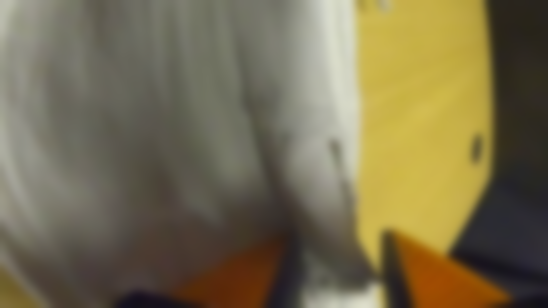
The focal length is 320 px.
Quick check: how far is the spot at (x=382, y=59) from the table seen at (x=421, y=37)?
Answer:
around 3.1 inches
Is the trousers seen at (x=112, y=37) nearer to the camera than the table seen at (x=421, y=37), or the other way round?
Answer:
the trousers
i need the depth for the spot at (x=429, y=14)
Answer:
around 9.9 inches
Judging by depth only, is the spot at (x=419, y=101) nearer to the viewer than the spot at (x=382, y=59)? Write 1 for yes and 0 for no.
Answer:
0
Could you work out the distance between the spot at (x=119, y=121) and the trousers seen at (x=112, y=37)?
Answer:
around 1.3 inches
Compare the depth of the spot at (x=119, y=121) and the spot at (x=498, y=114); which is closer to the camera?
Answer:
the spot at (x=119, y=121)
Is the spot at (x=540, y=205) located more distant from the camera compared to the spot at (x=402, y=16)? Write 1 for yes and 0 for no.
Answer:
1
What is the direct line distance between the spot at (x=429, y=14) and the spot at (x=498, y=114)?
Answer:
around 14.9 inches
